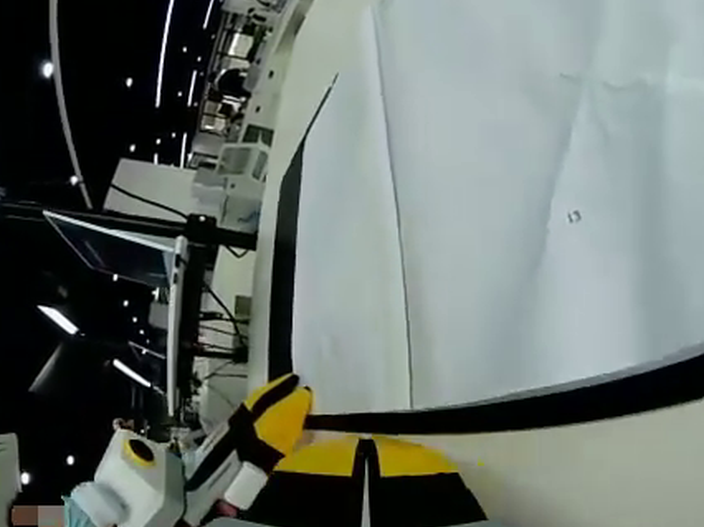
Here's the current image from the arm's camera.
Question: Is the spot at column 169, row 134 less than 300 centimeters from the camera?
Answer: No

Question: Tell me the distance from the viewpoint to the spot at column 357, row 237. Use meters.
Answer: About 0.184 meters

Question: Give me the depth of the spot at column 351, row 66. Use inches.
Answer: About 10.3 inches

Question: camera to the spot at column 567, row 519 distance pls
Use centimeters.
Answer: About 5.7 centimeters

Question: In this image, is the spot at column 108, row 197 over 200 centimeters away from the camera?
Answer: Yes

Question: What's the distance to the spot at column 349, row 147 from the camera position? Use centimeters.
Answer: About 22.3 centimeters

